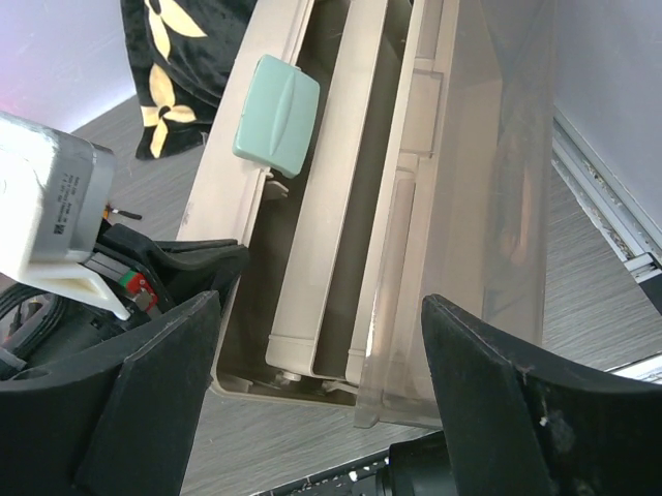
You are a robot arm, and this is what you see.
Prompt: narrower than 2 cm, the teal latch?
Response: No.

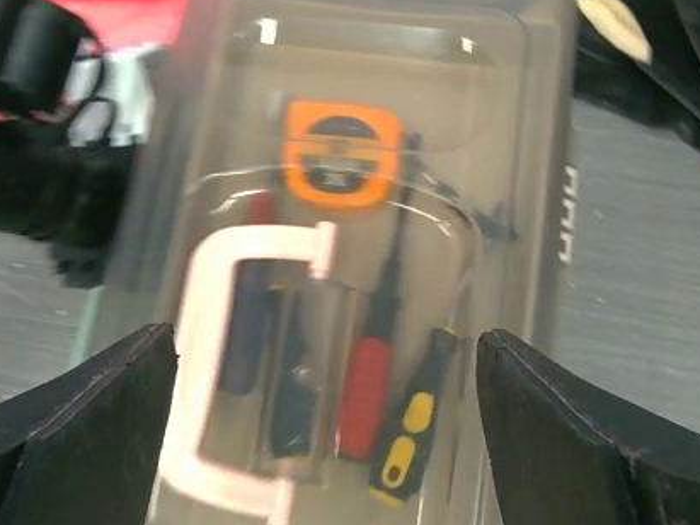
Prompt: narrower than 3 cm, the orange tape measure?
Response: No.

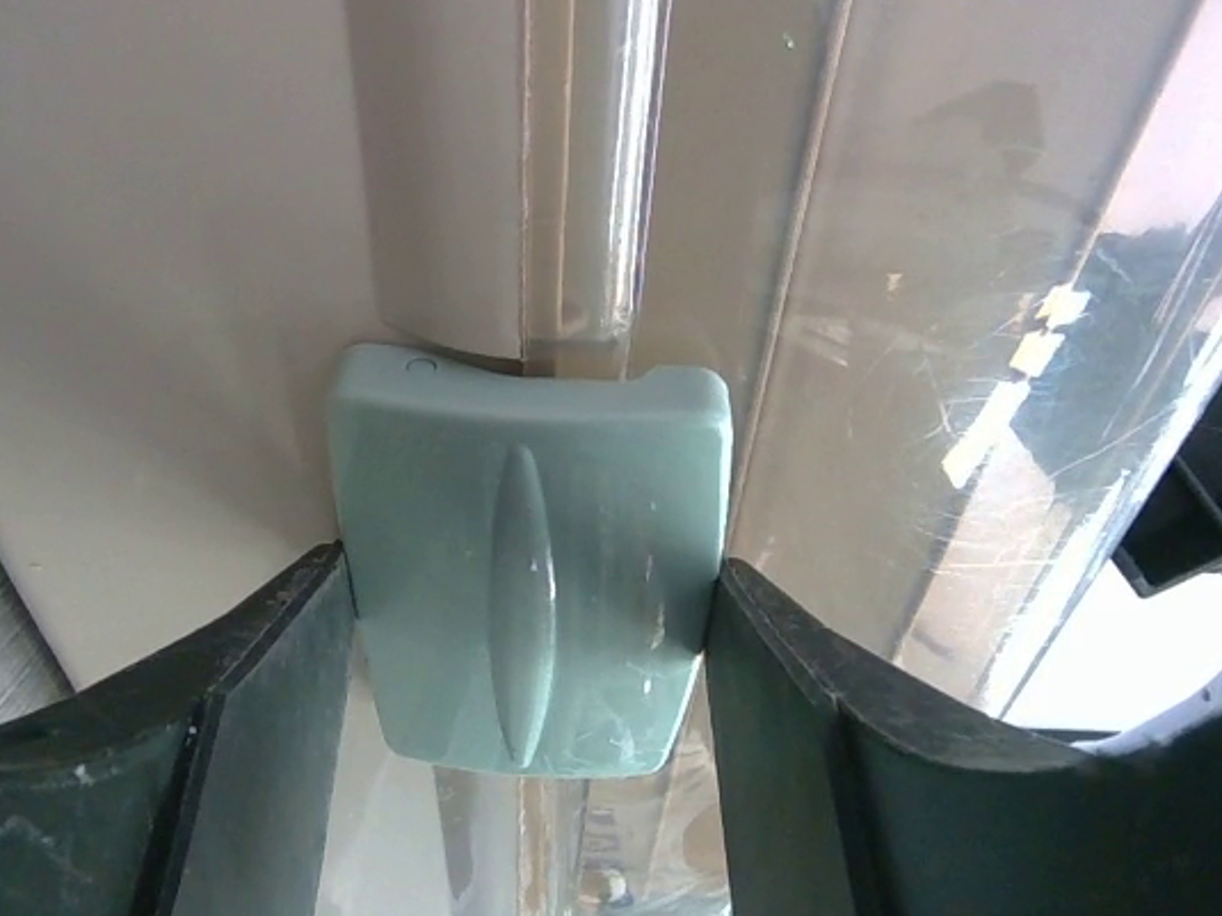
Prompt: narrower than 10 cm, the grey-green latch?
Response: Yes.

